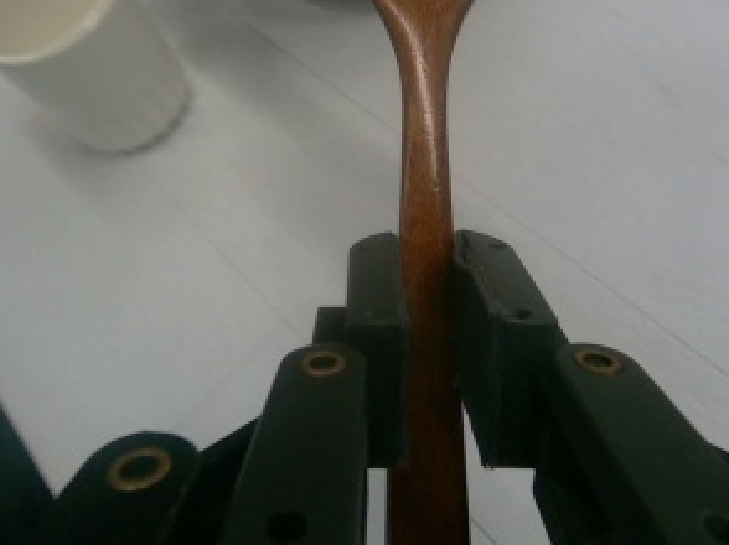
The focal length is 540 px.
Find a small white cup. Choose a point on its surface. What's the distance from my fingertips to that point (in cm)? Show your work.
Where the fingertips would meet: at (421, 278), depth ~ 11.2 cm
Small white cup: at (30, 30), depth ~ 23.8 cm
Forward = object depth - fingertip depth = 23.8 - 11.2 = 12.6 cm
Right of the fingertips ~ -16.3 cm
Down from the fingertips ~ -10.3 cm
Distance = sqrt(forward**2 + right**2 + down**2) = sqrt(12.6**2 + (-16.3)**2 + (-10.3)**2) = 23.0 cm
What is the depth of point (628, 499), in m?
0.050
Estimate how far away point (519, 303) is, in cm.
7.6
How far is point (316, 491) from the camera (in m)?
0.050
